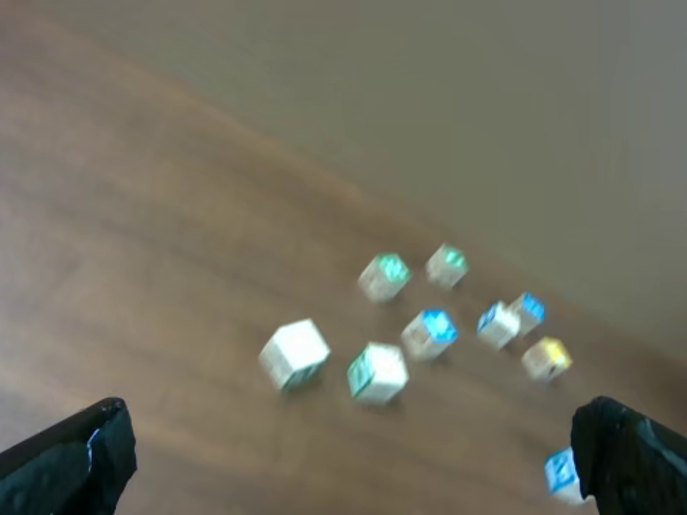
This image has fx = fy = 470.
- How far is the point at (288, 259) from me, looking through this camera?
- 41.8 cm or so.
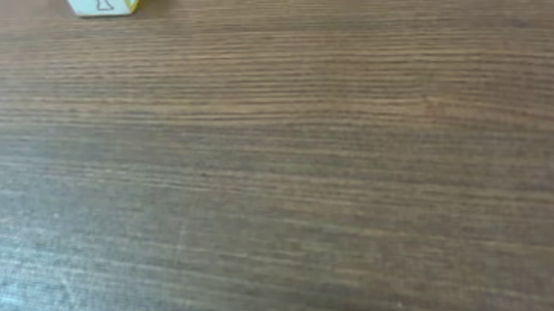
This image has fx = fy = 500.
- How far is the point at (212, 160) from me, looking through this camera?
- 18.0 cm or so.
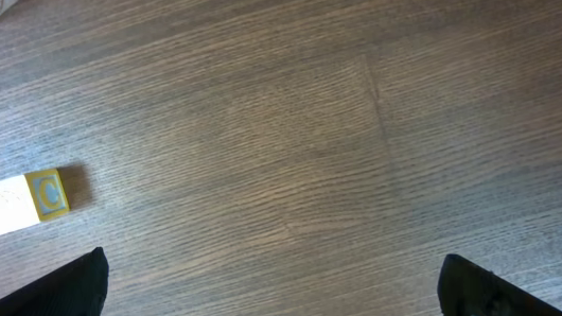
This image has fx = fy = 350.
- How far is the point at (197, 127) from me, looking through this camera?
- 22.0 cm or so.
